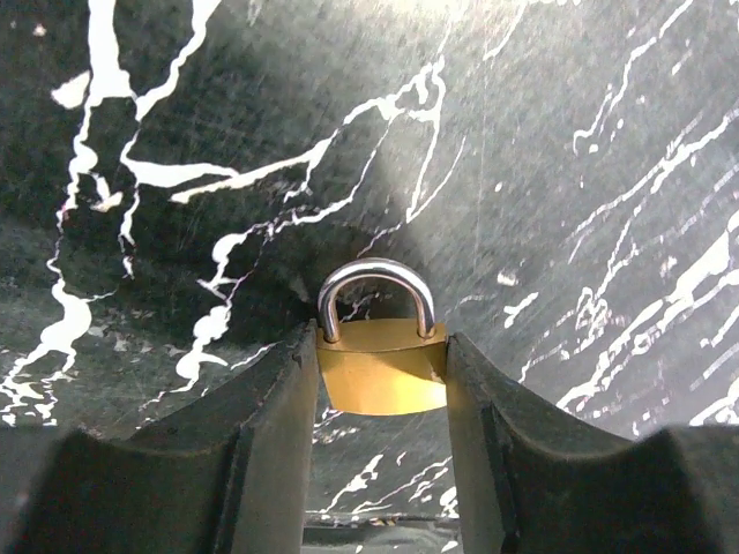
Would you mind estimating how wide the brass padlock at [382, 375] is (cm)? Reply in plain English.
Best guess: 3.6 centimetres.
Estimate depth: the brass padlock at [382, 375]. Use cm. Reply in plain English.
The camera is 14.0 centimetres from the brass padlock at [382, 375].
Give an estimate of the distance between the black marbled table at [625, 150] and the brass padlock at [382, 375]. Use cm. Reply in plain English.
9.5 centimetres or so.
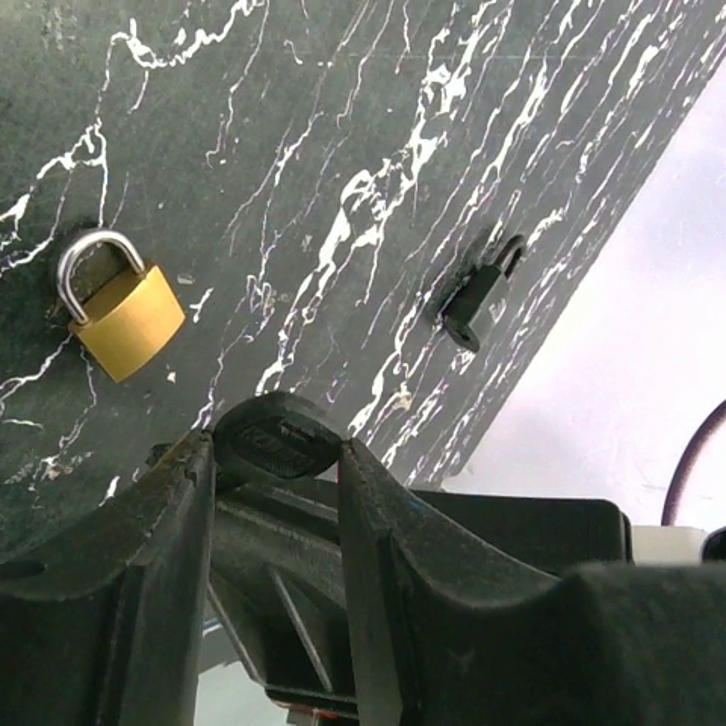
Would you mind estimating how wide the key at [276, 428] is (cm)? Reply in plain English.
Best guess: 2.8 centimetres.
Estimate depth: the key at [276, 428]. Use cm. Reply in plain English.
The camera is 14.1 centimetres from the key at [276, 428].
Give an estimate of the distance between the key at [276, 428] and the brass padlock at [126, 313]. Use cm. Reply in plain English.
10.3 centimetres or so.
